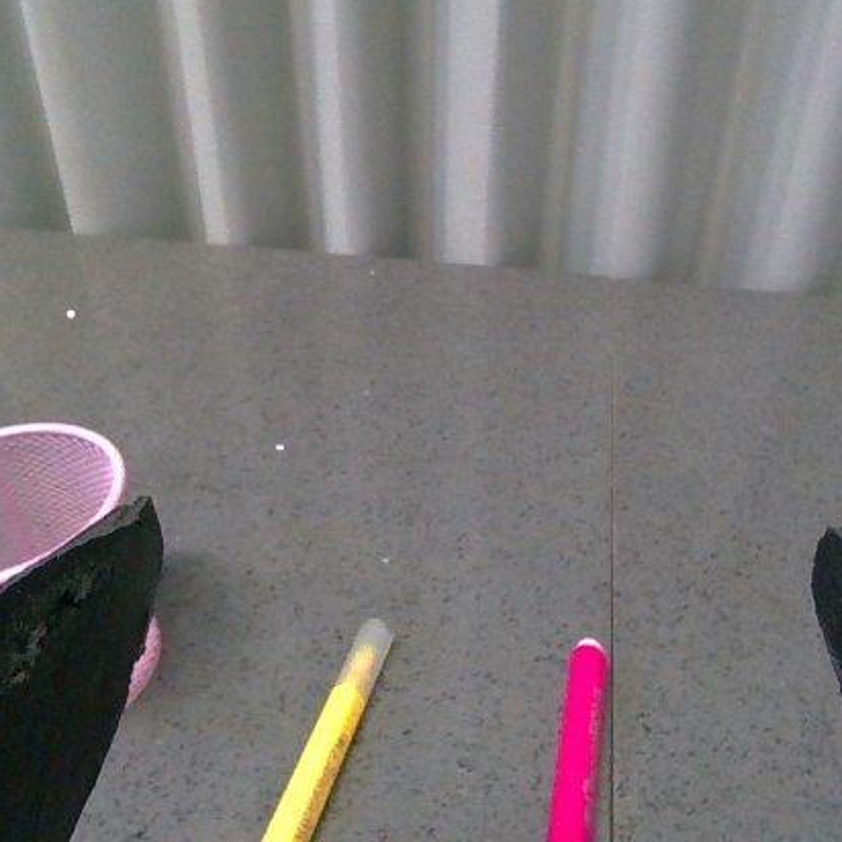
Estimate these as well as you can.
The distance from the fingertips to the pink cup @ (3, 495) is 30.5cm.
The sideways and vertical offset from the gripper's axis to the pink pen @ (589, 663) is 6.2cm to the right and 21.0cm down.
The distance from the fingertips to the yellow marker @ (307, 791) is 23.8cm.
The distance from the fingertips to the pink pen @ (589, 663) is 26.9cm.
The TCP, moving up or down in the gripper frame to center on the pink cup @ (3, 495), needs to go 15.0cm down.
